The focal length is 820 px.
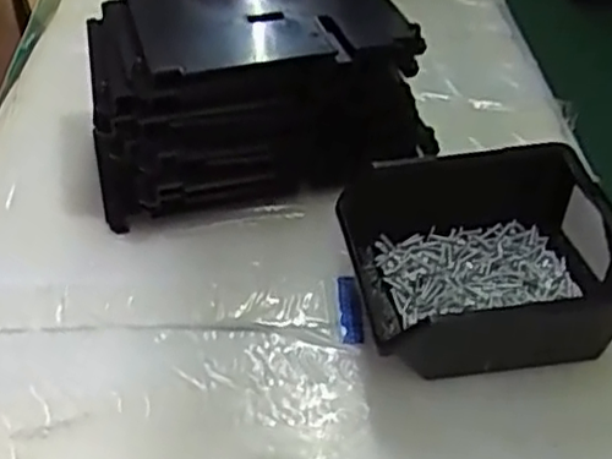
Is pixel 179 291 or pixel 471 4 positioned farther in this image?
pixel 471 4

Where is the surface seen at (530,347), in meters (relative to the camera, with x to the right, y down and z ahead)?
(0.109, 0.057, 0.415)

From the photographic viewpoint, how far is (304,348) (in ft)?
1.467

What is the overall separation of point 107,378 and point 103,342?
0.028 meters

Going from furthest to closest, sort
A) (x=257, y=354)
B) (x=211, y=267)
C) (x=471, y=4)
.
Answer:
1. (x=471, y=4)
2. (x=211, y=267)
3. (x=257, y=354)

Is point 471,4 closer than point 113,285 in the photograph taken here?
No

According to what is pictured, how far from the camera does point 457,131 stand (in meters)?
0.648

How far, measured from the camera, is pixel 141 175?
1.620 feet

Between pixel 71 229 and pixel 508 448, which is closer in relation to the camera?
pixel 508 448

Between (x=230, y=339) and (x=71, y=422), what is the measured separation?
9.6cm

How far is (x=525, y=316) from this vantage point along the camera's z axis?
1.270ft

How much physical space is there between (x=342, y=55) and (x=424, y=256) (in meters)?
0.133

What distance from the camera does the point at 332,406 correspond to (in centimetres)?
42.0

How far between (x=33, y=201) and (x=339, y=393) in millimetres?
256

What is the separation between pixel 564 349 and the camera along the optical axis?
0.422 m

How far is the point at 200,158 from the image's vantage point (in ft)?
1.614

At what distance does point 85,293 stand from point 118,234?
0.186ft

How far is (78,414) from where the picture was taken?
1.359 ft

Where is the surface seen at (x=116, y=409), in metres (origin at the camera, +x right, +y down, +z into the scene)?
(-0.098, 0.093, 0.422)

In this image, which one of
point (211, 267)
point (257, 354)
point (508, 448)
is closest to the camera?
point (508, 448)

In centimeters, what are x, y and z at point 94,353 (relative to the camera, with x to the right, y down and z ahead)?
(-11.7, 6.9, 45.0)

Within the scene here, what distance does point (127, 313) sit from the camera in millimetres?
465

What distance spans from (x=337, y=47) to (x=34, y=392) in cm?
27.1
